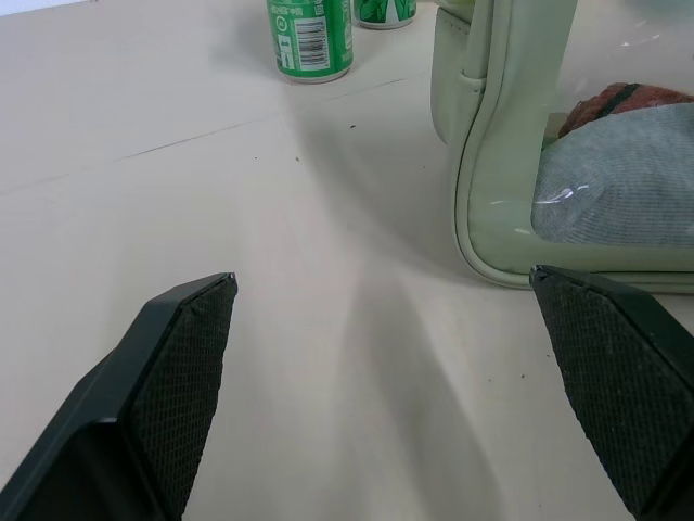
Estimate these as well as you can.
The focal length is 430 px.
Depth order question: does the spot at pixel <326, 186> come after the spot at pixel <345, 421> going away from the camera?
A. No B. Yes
B
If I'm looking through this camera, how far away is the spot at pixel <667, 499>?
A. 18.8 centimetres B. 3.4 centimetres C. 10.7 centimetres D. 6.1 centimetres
D
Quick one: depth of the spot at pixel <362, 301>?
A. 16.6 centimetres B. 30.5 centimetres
A
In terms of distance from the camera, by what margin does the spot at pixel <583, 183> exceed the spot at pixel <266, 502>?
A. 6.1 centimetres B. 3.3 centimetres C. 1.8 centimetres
B
